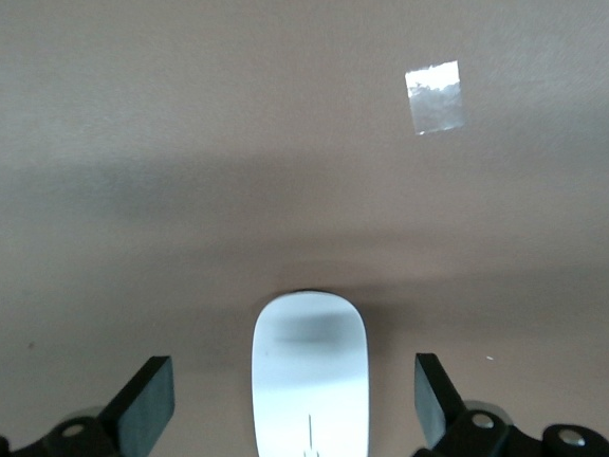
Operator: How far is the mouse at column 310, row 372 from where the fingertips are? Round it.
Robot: ~2 inches
